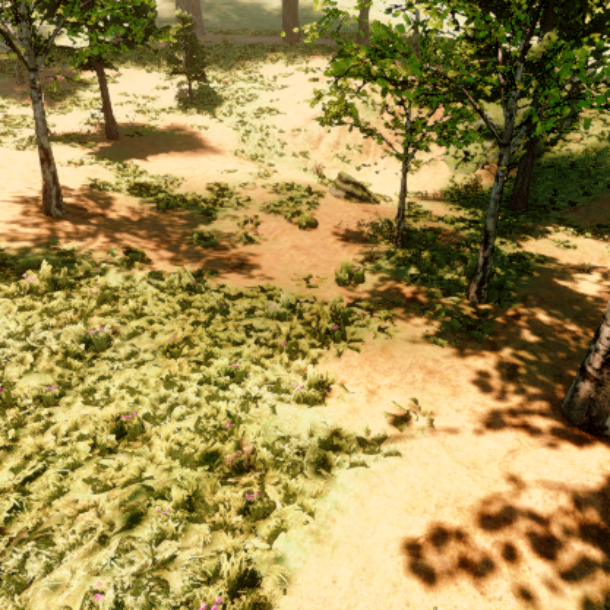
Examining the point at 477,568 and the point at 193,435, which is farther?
the point at 193,435

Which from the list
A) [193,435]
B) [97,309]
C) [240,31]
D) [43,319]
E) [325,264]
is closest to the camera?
[193,435]

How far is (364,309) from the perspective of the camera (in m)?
9.22

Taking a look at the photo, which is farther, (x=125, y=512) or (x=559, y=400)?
(x=559, y=400)

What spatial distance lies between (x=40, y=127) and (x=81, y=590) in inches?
405

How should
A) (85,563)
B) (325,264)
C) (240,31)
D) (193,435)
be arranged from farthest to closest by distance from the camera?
(240,31) → (325,264) → (193,435) → (85,563)

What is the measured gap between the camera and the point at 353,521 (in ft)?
16.0

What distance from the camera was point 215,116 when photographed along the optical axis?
21.1 m

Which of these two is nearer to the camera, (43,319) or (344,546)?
(344,546)

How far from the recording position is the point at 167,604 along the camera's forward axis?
4.13m

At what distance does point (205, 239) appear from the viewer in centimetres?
1241

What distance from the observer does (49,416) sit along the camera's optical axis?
6.30 metres

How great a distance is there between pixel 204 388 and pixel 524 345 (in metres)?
5.46

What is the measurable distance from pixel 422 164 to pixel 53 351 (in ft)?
54.9

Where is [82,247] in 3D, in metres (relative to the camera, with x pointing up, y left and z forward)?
(1.28, 4.86, 11.13)

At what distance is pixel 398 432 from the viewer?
19.8 ft

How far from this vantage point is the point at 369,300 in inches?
378

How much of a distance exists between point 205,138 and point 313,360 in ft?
48.9

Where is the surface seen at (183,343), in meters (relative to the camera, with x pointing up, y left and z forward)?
(-0.63, 1.98, 8.19)

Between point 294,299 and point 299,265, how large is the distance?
2.15 metres

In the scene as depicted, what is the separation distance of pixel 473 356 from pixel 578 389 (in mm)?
1892

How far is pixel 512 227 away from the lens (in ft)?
46.8

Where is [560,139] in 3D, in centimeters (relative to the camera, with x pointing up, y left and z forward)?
(690, -1067, 1823)
